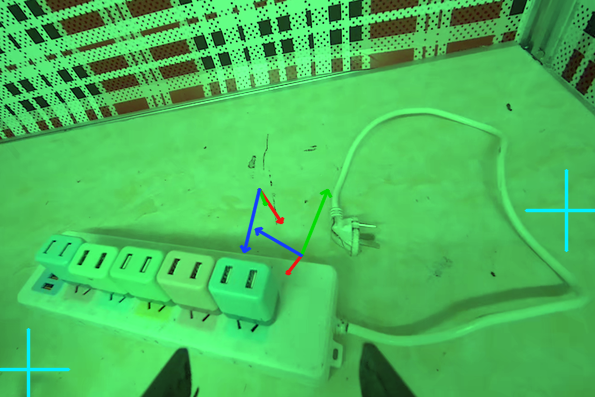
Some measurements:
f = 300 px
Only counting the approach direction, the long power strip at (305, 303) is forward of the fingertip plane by 11 cm.
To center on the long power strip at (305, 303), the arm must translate right.
